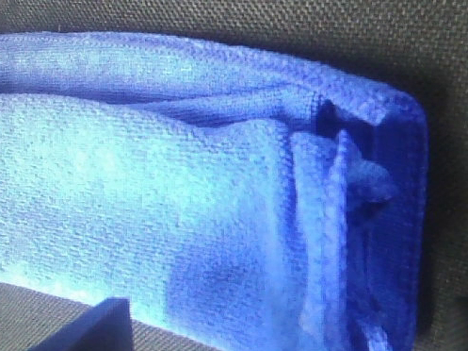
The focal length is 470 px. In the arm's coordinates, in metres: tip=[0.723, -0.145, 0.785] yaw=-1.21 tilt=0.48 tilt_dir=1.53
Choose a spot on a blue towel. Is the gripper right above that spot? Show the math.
Blue towel: at (234, 189)
Going straight down, the gripper lands at: (334, 288)
Offset right in the picture ~ -0.020 m
Offset up in the picture ~ 0.034 m
Picture right, in the arm's axes = (cos(yaw), sin(yaw)) = (cos(-1.21), sin(-1.21)) = (0.353, -0.936)
Picture up, in the arm's axes = (-sin(yaw), cos(yaw)) = (0.936, 0.353)
Move = offset right * picture right + offset up * picture up = -0.020 * (0.353, -0.936) + 0.034 * (0.936, 0.353) = (0.025, 0.031) m
Goal = tip + move = (0.723, -0.145) + (0.025, 0.031) = (0.748, -0.114) m
Distance to move = sqrt(0.025**2 + 0.031**2) = 0.040 m
Lined up (within 0.02 m)? 0.040 >= 0.02, so no
